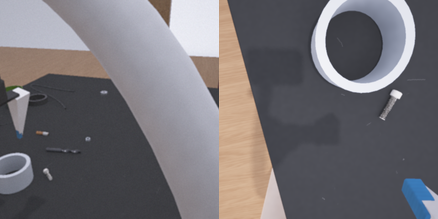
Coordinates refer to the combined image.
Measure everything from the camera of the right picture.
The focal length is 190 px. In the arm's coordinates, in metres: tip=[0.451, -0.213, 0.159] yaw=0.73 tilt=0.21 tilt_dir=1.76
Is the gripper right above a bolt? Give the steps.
Bolt: pixel (391, 102)
Spot straight below the gripper: (294, 112)
Offset right in the picture ≈ 0.117 m
Offset up in the picture ≈ 0.014 m
Picture right, in the arm's axes = (cos(yaw), sin(yaw)) = (cos(0.73), sin(0.73)) = (0.745, 0.667)
Picture up, in the arm's axes = (-sin(yaw), cos(yaw)) = (-0.667, 0.745)
Move = offset right × picture right + offset up × picture up = 0.117 × (0.745, 0.667) + 0.014 × (-0.667, 0.745) = (0.078, 0.088) m
Goal = tip + move = (0.451, -0.213) + (0.078, 0.088) = (0.529, -0.125) m
Distance to move = √(0.078² + 0.088²) = 0.118 m
Lined up (within 0.02 m)? 0.118 ≥ 0.02, so no
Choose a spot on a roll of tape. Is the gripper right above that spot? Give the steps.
Roll of tape: pixel (390, 28)
Spot straight below the gripper: (294, 112)
Offset right in the picture ≈ 0.100 m
Offset up in the picture ≈ 0.095 m
Picture right, in the arm's axes = (cos(yaw), sin(yaw)) = (cos(0.73), sin(0.73)) = (0.745, 0.667)
Picture up, in the arm's axes = (-sin(yaw), cos(yaw)) = (-0.667, 0.745)
Move = offset right × picture right + offset up × picture up = 0.100 × (0.745, 0.667) + 0.095 × (-0.667, 0.745) = (0.011, 0.137) m
Goal = tip + move = (0.451, -0.213) + (0.011, 0.137) = (0.462, -0.076) m
Distance to move = √(0.011² + 0.137²) = 0.137 m
Lined up (within 0.02 m)? 0.137 ≥ 0.02, so no
